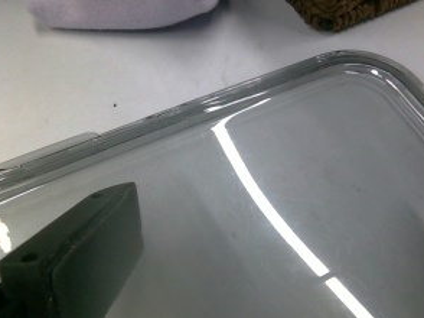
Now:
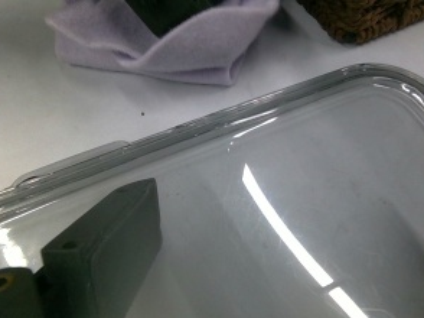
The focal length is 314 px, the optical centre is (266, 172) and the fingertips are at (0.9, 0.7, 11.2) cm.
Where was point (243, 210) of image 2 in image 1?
[224, 202]
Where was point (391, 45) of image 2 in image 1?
[369, 32]
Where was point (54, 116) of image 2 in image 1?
[24, 108]
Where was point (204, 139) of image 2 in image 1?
[176, 129]
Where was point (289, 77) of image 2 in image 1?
[263, 64]
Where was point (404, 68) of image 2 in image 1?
[383, 55]
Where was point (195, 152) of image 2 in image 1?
[167, 142]
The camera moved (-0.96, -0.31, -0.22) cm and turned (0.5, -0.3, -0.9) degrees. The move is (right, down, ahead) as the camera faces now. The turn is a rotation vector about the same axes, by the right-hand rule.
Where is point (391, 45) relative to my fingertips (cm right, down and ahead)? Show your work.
Match in image 1: (369, 32)
Lens distortion: small
With the camera's turn undone = (369, 32) rotated by (-0.5, 0.3, 0.9) degrees = (373, 37)
Shift in x = 373 - 391 = -18 px
Pixels from centre = 373 - 266 = 107 px
Depth = (focal length * move right - pixels from centre * move ahead) / shift = (314 * (-0.96) - 107 * (-0.22)) / (-18) = (-301.44 - (-23.54)) / (-18) = -277.9 / (-18) = 15.4 cm
Right of the camera = (x - centre x) * depth / focal length = (391 - 266) * 15.4 / 314 = 6.1 cm
Down from the camera = (y - centre y) * depth / focal length = (45 - 172) * 15.4 / 314 = -6.2 cm
From the fingertips = (right, down, depth) - fingertips = (6.1, -6.2, 15.4) - (0.9, 0.7, 11.2) = (5.2, -6.9, 4.2) cm
Between the fingers? no
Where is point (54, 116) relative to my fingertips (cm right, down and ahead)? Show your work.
Match in image 1: (24, 108)
Lens distortion: small
With the camera's turn undone = (24, 108) rotated by (-0.5, 0.3, 0.9) degrees = (28, 107)
Shift in x = 28 - 54 = -26 px
Pixels from centre = 28 - 266 = -238 px
Depth = (focal length * move right - pixels from centre * move ahead) / shift = (314 * (-0.96) - (-238) * (-0.22)) / (-26) = (-301.44 - 52.36) / (-26) = -353.8 / (-26) = 13.6 cm
Right of the camera = (x - centre x) * depth / focal length = (54 - 266) * 13.6 / 314 = -9.2 cm
Down from the camera = (y - centre y) * depth / focal length = (116 - 172) * 13.6 / 314 = -2.4 cm
From the fingertips = (right, down, depth) - fingertips = (-9.2, -2.4, 13.6) - (0.9, 0.7, 11.2) = (-10.1, -3.1, 2.4) cm
Between the fingers? no
